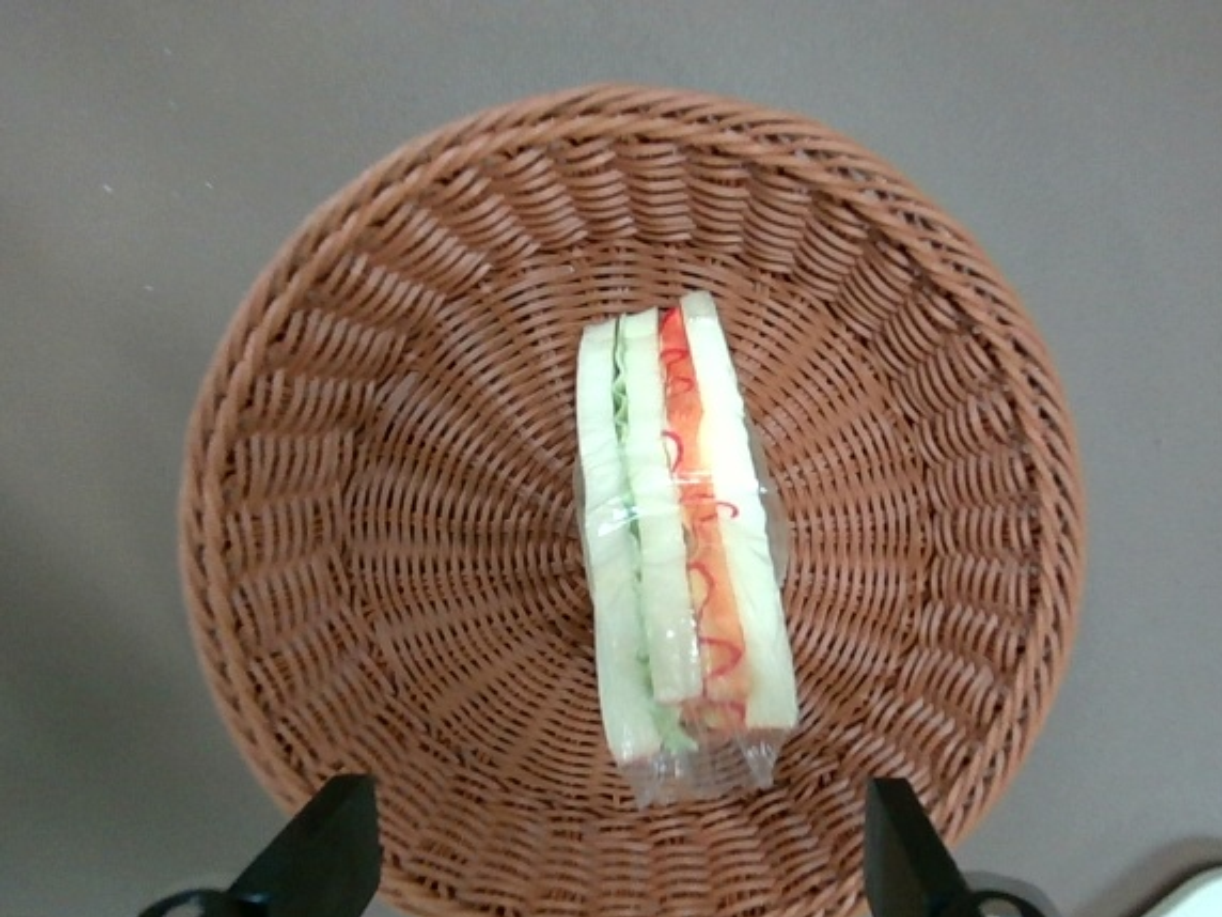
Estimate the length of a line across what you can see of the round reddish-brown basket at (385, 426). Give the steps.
Physical span ≈ 28.9 cm
Edges: (270, 793), (989, 267)
Apparent span = √((989 − 270)² + (793 − 267)²) = 891 px
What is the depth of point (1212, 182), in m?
0.307
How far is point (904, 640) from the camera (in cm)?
31.7
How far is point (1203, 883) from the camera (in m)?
0.345
